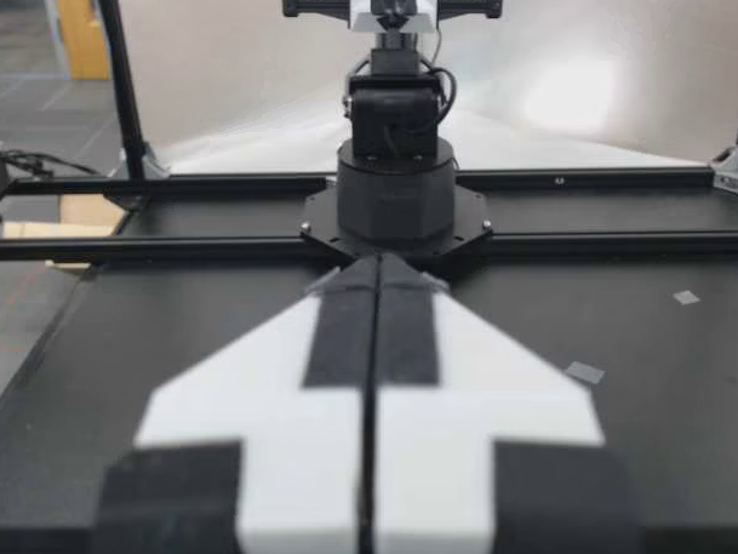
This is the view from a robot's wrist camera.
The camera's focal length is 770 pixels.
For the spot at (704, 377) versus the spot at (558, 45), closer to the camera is the spot at (704, 377).
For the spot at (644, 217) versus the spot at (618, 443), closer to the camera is the spot at (618, 443).
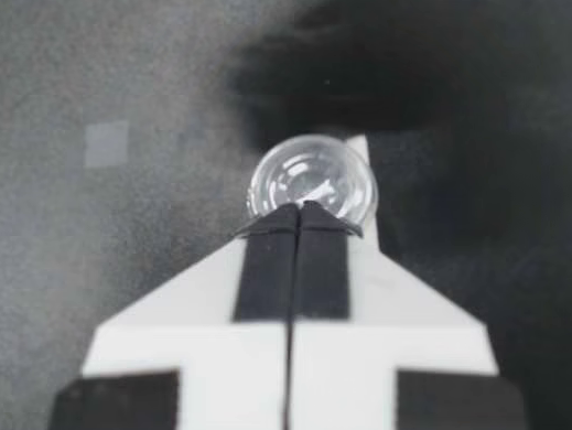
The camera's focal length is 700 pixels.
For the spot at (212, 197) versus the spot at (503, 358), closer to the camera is the spot at (503, 358).
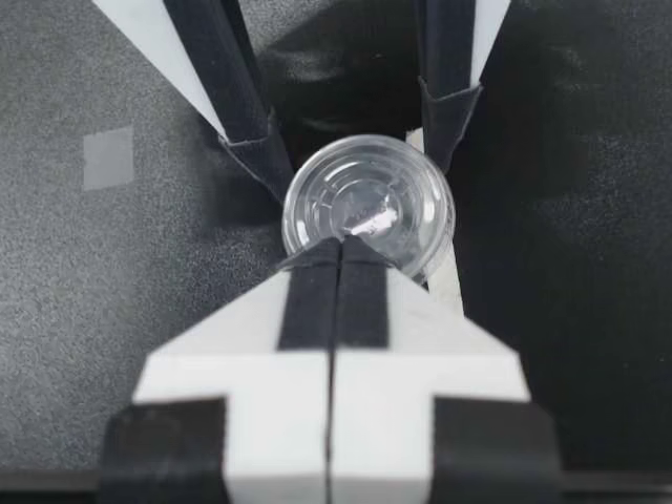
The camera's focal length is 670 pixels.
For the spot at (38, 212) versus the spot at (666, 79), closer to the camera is the spot at (666, 79).
